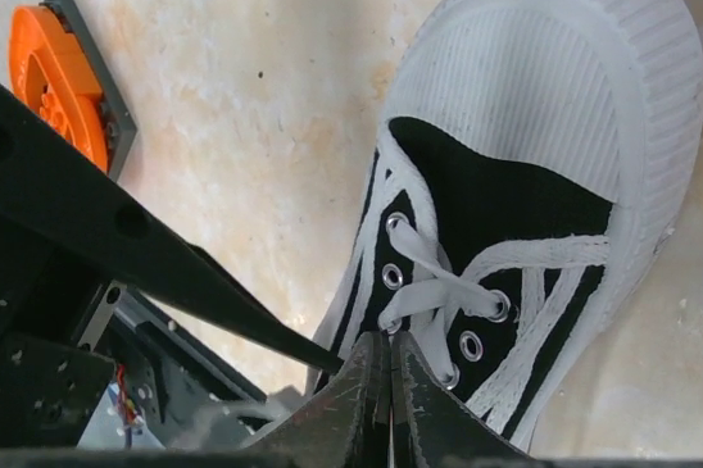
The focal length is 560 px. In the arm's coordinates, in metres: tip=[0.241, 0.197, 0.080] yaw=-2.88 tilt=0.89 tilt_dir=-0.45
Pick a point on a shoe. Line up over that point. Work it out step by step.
Shoe: at (542, 121)
Going straight down, the gripper lands at: (422, 327)
Error right in the image ≈ 0.027 m
Error up in the image ≈ 0.058 m
Image right, in the arm's axes = (cos(yaw), sin(yaw)) = (cos(-2.88), sin(-2.88)) = (-0.966, -0.259)
Image up, in the arm's axes = (-sin(yaw), cos(yaw)) = (0.259, -0.966)
Move = error right * image right + error up * image up = 0.027 * (-0.966, -0.259) + 0.058 * (0.259, -0.966) = (-0.011, -0.063) m
New position = tip + move = (0.241, 0.197) + (-0.011, -0.063) = (0.230, 0.134) m
Distance to move = sqrt((-0.011)^2 + (-0.063)^2) = 0.064 m
Already lined up (within 0.02 m)? 0.064 >= 0.02, so no
